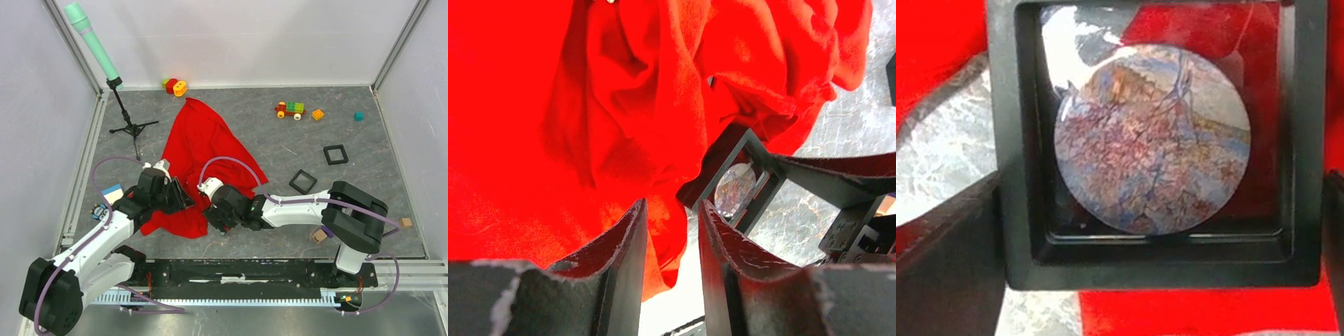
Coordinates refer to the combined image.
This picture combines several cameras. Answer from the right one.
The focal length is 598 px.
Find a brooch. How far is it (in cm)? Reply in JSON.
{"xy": [1153, 138], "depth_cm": 13.2}
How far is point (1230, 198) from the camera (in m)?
0.139
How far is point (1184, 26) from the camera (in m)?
0.131
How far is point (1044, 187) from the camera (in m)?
0.138
